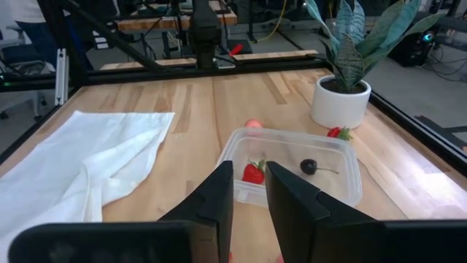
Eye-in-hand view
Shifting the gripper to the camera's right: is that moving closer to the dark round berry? Yes
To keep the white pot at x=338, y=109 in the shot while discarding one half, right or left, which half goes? Left
